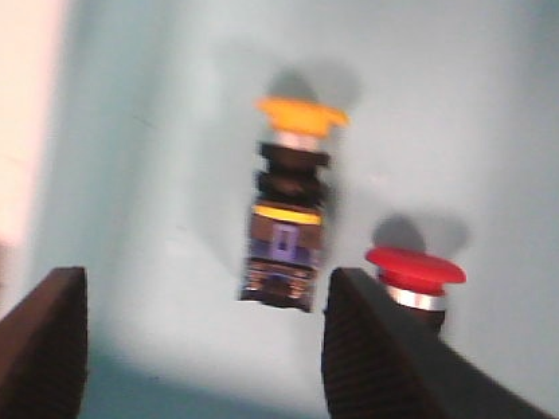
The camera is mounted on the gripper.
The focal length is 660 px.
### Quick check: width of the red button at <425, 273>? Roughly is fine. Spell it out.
fourteen millimetres

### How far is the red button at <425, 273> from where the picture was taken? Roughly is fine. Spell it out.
two hundred forty-one millimetres

